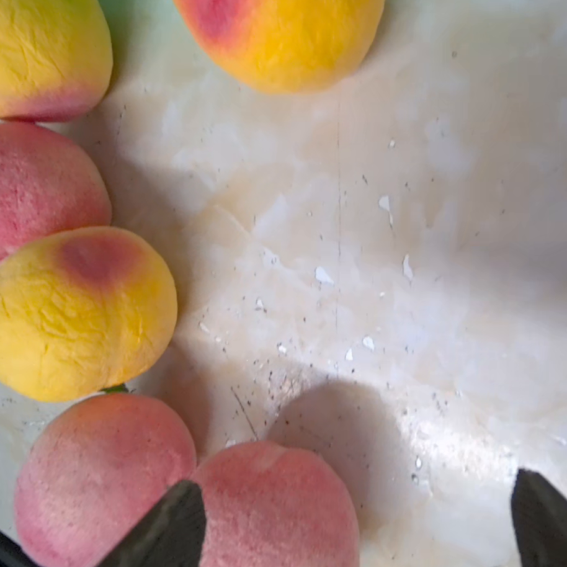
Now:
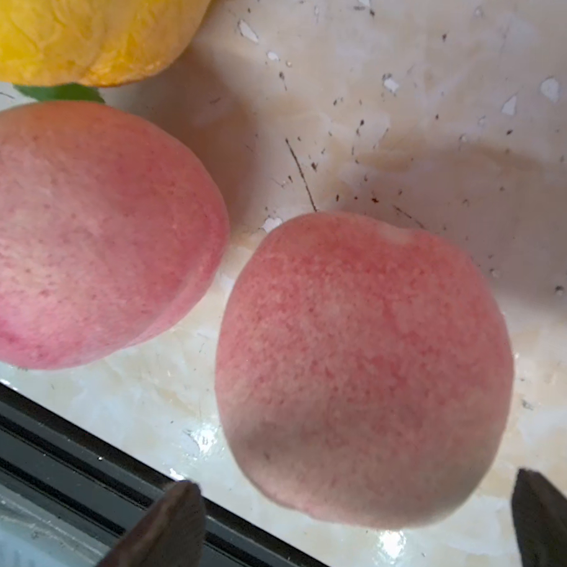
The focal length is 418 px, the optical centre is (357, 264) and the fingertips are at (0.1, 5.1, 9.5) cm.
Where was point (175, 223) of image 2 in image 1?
[148, 466]
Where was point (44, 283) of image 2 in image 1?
[70, 518]
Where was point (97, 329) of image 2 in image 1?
[100, 543]
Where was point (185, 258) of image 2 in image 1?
[156, 487]
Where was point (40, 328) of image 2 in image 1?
[68, 547]
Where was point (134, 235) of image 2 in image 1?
[121, 480]
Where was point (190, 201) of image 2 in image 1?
[159, 449]
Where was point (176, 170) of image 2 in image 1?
[152, 430]
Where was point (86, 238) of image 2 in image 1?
[94, 487]
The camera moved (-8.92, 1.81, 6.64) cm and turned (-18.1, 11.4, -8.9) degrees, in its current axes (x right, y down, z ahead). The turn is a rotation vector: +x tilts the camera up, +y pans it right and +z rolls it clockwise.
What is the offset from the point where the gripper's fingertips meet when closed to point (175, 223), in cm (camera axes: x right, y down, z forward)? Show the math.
Same point in image 1: (148, 466)
Lens distortion: small
Corrected for the turn = (148, 466) rotated by (18.1, -11.4, 8.9) degrees = (35, 295)
Shift in x = 35 − 175 = -140 px
Pixels from centre = 35 − 357 = -322 px
Depth = (focal length × move right − pixels from centre × move ahead) / shift = (418 × (-8.92) − (-322) × 6.64) / (-140) = (-3728.56 − (-2138.08)) / (-140) = -1590.48 / (-140) = 11.4 cm
Right of the camera = (x − centre x) × depth / focal length = (175 − 357) × 11.4 / 418 = -5.0 cm
Down from the camera = (y − centre y) × depth / focal length = (223 − 264) × 11.4 / 418 = -1.1 cm
From the fingertips = (right, down, depth) − fingertips = (-5.0, -1.1, 11.4) − (0.1, 5.1, 9.5) = (-5.1, -6.2, 1.9) cm
Between the fingers? no
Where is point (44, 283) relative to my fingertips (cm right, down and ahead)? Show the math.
Same point in image 1: (70, 518)
Lens distortion: small
Corrected for the turn = (70, 518) rotated by (18.1, -11.4, 8.9) degrees = (-55, 336)
Shift in x = -55 − 44 = -99 px
Pixels from centre = -55 − 357 = -412 px
Depth = (focal length × move right − pixels from centre × move ahead) / shift = (418 × (-8.92) − (-412) × 6.64) / (-99) = (-3728.56 − (-2735.68)) / (-99) = -992.88 / (-99) = 10.0 cm
Right of the camera = (x − centre x) × depth / focal length = (44 − 357) × 10.0 / 418 = -7.5 cm
Down from the camera = (y − centre y) × depth / focal length = (283 − 264) × 10.0 / 418 = 0.5 cm
From the fingertips = (right, down, depth) − fingertips = (-7.5, 0.5, 10.0) − (0.1, 5.1, 9.5) = (-7.6, -4.6, 0.5) cm
Between the fingers? no
